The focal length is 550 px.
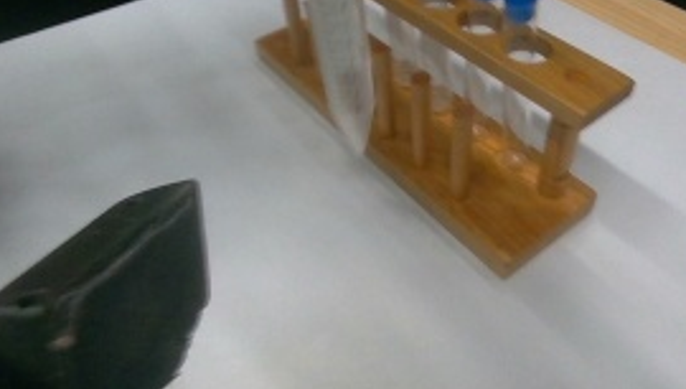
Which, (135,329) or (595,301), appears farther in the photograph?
(595,301)

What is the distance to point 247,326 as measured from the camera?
0.259 metres

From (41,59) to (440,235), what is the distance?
12.80 inches

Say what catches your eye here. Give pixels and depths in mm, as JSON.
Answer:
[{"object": "wooden rack", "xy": [501, 189], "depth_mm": 277}]

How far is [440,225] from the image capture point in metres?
0.285

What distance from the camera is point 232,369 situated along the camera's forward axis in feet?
0.807

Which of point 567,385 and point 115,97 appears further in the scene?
point 115,97

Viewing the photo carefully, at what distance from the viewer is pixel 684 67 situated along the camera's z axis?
1.153 ft

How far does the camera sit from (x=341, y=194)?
1.005ft

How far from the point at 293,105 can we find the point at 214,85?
0.062m

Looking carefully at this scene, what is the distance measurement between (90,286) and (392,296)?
20.8 centimetres

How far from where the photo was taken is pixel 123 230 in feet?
0.243

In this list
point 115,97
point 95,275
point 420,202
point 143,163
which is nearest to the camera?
point 95,275

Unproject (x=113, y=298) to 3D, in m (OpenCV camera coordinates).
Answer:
(-0.026, 0.012, 0.067)

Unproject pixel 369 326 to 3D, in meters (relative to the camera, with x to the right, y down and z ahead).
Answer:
(0.013, 0.060, 0.252)

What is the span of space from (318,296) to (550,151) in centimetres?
12.8

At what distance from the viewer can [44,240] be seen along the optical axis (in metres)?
0.306

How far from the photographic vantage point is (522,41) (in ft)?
0.779
